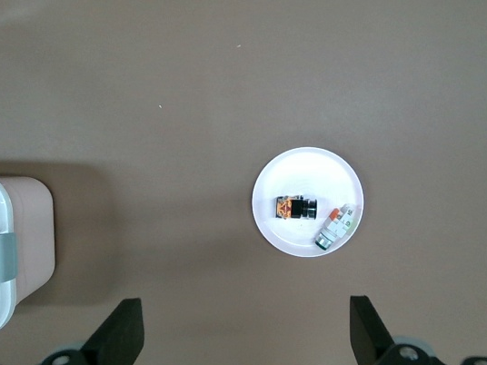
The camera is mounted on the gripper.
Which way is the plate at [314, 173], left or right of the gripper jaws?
right
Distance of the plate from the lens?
about 596 mm
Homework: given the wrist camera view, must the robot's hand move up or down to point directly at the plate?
up
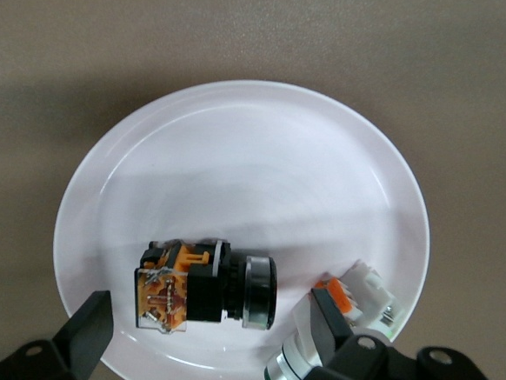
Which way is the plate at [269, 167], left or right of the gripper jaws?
right
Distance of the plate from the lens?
about 169 mm
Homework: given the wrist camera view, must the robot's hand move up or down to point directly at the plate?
up
